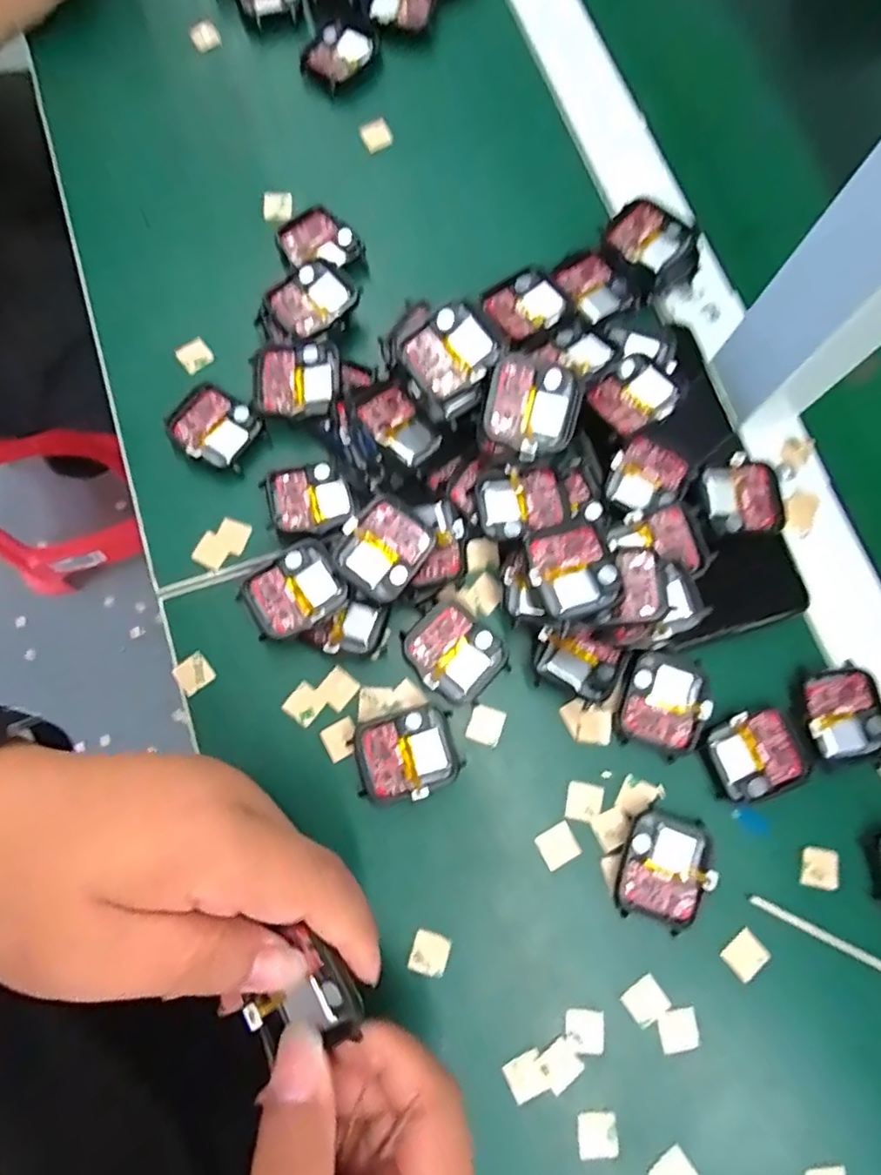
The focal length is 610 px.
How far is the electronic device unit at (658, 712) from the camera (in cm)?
28.3
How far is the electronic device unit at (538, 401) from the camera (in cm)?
27.5
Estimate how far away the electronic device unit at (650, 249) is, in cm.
32.2
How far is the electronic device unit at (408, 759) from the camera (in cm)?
27.6
